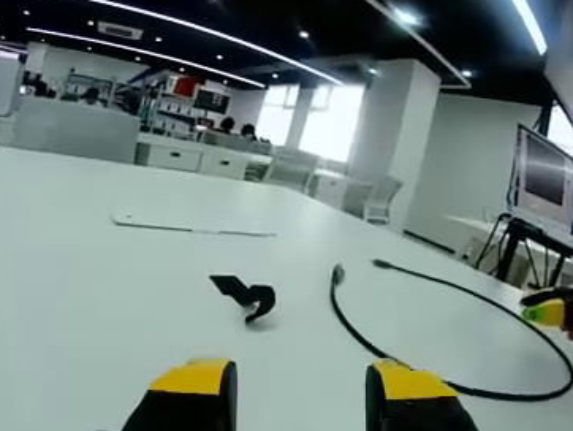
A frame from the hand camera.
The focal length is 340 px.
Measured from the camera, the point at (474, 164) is 456.0 cm away.
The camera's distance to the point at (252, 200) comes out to 92.0 cm.
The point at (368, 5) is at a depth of 323.0 cm.
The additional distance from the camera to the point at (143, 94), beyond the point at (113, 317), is 510.1 cm.
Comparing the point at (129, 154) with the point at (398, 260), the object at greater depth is the point at (129, 154).
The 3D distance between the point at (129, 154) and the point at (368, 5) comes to 340.1 cm.
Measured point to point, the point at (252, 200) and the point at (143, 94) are 550.6 cm apart.
